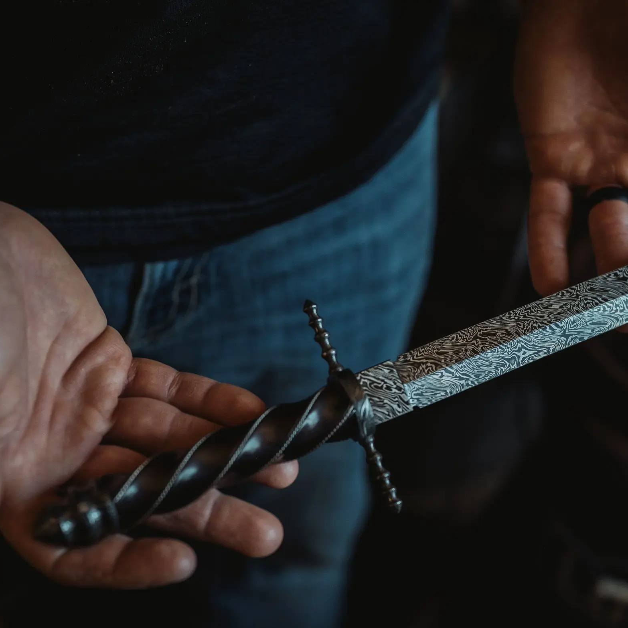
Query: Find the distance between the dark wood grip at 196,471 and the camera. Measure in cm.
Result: 35.1 cm
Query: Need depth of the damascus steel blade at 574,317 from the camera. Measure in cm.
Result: 39.1 cm
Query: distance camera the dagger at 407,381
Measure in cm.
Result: 37.4 cm
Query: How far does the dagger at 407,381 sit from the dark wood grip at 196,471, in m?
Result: 0.090 m
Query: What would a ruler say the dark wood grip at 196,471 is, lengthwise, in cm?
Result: 13.1 cm
